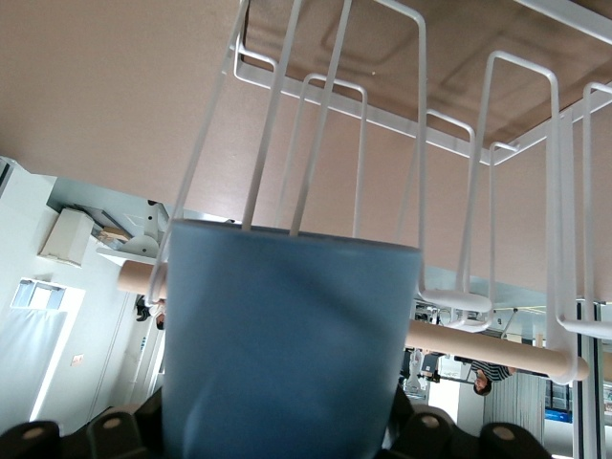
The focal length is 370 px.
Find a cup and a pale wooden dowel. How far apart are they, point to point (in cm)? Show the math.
Cup: pixel (288, 345), depth ≈ 8.6 cm
Pale wooden dowel: pixel (497, 349), depth ≈ 19.2 cm
Gap in the image plane ≈ 10.9 cm
Depth gap = 19.2 - 8.6 = 10.6 cm
Distance = sqrt(gap in the image plane^2 + depth gap^2) = sqrt(10.9^2 + 10.6^2) = 15.2 cm
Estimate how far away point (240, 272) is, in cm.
8.3
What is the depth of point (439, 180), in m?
0.38
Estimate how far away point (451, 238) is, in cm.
55.1
